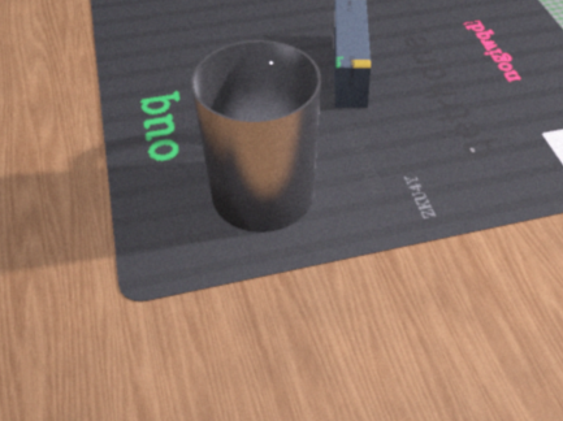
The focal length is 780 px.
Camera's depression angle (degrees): 49 degrees
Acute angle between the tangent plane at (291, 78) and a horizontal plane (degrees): 88 degrees
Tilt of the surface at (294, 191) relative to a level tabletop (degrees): 88 degrees
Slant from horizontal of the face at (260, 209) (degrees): 88 degrees
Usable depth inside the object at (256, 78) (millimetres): 93 millimetres
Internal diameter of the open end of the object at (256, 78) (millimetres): 70 millimetres
